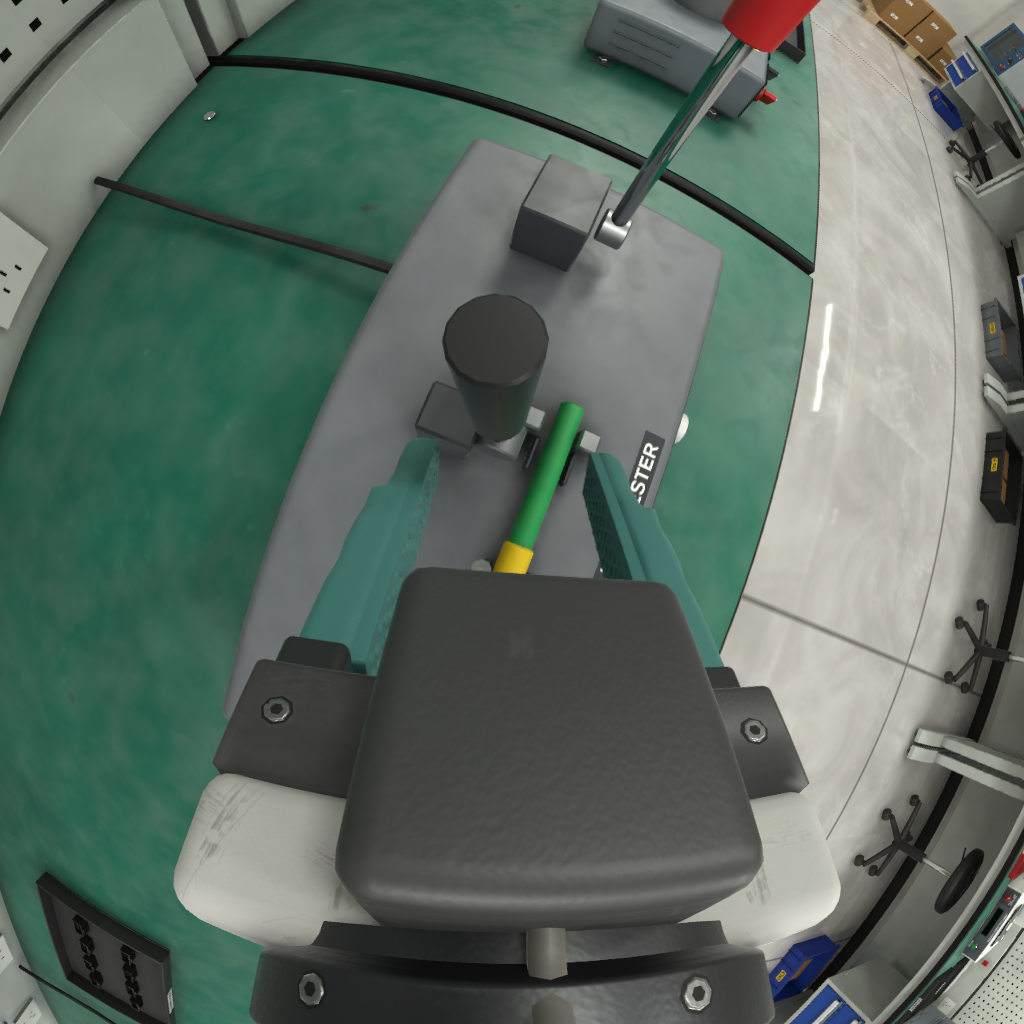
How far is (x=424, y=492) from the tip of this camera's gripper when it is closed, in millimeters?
41

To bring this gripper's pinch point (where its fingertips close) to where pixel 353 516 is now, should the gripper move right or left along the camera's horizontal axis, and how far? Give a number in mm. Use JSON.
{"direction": "left", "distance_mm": 85}

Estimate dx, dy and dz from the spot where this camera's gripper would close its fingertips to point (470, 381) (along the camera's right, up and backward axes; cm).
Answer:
(-1.0, 1.4, 6.0)

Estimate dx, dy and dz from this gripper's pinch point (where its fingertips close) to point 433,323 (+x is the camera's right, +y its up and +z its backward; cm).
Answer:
(-4.5, 9.0, -8.2)

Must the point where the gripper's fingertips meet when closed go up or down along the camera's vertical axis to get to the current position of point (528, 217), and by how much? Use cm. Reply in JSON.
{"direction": "up", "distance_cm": 14.2}

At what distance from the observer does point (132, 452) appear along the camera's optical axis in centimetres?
28.9

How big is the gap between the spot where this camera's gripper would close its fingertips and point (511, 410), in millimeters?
38

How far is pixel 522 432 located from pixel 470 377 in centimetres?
10.6

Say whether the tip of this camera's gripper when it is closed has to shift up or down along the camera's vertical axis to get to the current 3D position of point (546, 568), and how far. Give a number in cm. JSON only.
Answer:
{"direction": "down", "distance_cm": 4.8}

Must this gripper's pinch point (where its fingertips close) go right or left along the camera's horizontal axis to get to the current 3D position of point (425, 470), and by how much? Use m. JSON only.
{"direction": "left", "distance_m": 0.026}

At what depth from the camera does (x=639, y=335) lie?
0.881ft

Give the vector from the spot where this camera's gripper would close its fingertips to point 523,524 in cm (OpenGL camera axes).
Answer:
(0.6, -2.3, -7.5)

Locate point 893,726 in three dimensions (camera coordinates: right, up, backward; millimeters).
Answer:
(1592, -895, -1366)

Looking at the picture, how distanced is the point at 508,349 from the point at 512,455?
0.104 m

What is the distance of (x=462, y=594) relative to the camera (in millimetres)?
47

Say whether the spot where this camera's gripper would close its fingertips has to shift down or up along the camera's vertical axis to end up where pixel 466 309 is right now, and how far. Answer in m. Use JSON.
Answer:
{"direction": "up", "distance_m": 0.033}

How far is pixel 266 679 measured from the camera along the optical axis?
2.29 inches

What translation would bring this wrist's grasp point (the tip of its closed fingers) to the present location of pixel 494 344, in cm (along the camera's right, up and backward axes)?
(-0.4, 2.4, 6.0)

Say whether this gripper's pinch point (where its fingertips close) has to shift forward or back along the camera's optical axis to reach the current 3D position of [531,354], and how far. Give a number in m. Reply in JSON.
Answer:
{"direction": "back", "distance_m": 0.060}
